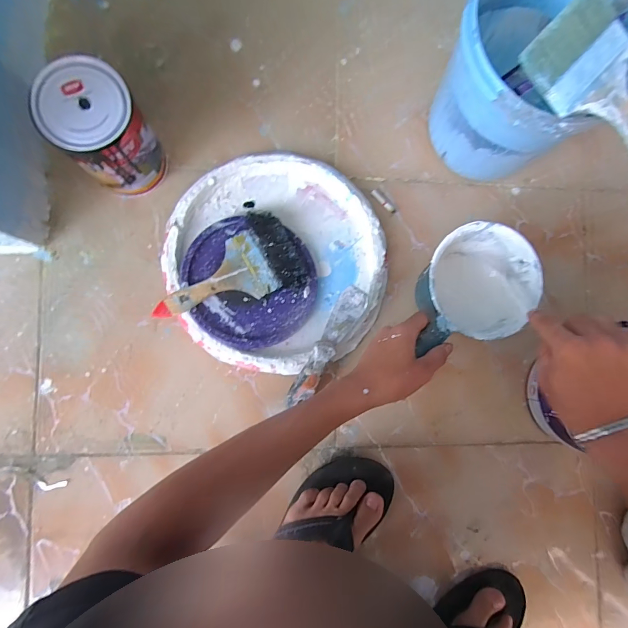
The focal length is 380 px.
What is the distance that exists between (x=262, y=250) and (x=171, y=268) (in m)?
0.13

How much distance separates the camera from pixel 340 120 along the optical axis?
0.60 metres

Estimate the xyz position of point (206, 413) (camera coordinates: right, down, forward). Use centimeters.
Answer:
(-15.1, 14.2, 54.3)

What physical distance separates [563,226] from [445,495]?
46.4 cm

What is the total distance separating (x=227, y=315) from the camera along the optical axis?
0.54 meters

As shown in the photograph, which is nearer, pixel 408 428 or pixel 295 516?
pixel 295 516

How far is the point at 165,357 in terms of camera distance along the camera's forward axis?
551 mm

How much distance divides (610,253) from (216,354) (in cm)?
64.2

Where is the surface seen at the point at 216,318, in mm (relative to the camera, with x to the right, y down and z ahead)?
(-131, 8, 532)

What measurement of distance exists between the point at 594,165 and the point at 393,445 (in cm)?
55.8

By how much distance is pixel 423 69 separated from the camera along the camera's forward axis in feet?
2.00

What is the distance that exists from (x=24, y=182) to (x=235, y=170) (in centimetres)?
26.9

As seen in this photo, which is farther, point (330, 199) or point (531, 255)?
point (330, 199)

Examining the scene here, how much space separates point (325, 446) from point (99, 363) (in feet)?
1.10

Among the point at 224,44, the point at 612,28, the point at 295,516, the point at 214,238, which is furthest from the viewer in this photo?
the point at 224,44

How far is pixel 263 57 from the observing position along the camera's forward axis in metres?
0.60

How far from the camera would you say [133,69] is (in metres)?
0.59

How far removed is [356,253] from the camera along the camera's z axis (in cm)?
57.3

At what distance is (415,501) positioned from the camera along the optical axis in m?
0.54

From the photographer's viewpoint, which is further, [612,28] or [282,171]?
[282,171]

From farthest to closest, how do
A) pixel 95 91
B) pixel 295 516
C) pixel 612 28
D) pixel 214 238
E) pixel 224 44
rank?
pixel 224 44, pixel 214 238, pixel 295 516, pixel 95 91, pixel 612 28

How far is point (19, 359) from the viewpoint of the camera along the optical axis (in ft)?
1.77

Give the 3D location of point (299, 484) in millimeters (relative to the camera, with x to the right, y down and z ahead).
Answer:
(-19, 245, 533)
